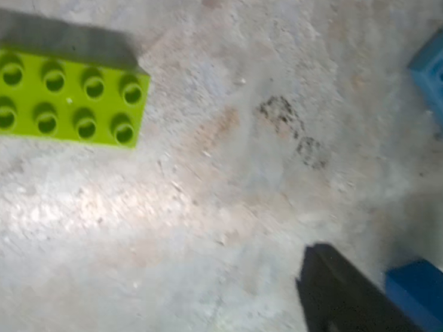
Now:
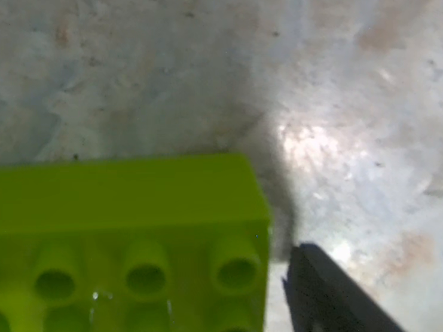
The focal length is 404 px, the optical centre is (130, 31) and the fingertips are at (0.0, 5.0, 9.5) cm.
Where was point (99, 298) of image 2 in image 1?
[68, 102]
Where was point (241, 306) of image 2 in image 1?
[131, 117]
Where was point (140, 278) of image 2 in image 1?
[92, 89]
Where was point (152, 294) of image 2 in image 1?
[95, 99]
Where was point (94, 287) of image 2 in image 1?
[68, 94]
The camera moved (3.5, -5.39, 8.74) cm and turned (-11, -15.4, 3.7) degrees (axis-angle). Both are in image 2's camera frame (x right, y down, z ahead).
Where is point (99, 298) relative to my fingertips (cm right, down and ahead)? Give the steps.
Same point in image 1: (68, 102)
Lens distortion: small
Without the rotation = (68, 102) rotated by (11, 15.4, -3.7) degrees = (180, 23)
Shift in y = 23 - 298 = -275 px
Pixels from centre = 23 - 31 = -8 px
Depth = (focal length * move down - pixels from centre * move ahead) / shift = (404 * (-5.39) - (-8) * 8.74) / (-275) = (-2177.56 - (-69.92)) / (-275) = -2107.64 / (-275) = 7.7 cm
Right of the camera ≈ -0.6 cm
Down from the camera ≈ 4.8 cm
From the fingertips = (right, down, depth) - fingertips = (-0.6, 4.8, 7.7) - (0.0, 5.0, 9.5) = (-0.6, -0.2, -1.8) cm
Would the fingertips close on that exact spot? maybe
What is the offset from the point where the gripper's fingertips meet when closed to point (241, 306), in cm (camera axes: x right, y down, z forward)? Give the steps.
Same point in image 1: (131, 117)
Lens distortion: small
Without the rotation = (131, 117) rotated by (11, 15.4, -3.7) degrees = (245, 36)
Shift in y = 36 - 306 = -270 px
Pixels from centre = 36 - 31 = 5 px
Depth = (focal length * move down - pixels from centre * move ahead) / shift = (404 * (-5.39) - 5 * 8.74) / (-270) = (-2177.56 - 43.7) / (-270) = -2221.26 / (-270) = 8.2 cm
Right of the camera ≈ 2.3 cm
Down from the camera ≈ 5.3 cm
From the fingertips = (right, down, depth) - fingertips = (2.3, 5.3, 8.2) - (0.0, 5.0, 9.5) = (2.3, 0.3, -1.3) cm
Would the fingertips close on that exact spot? maybe
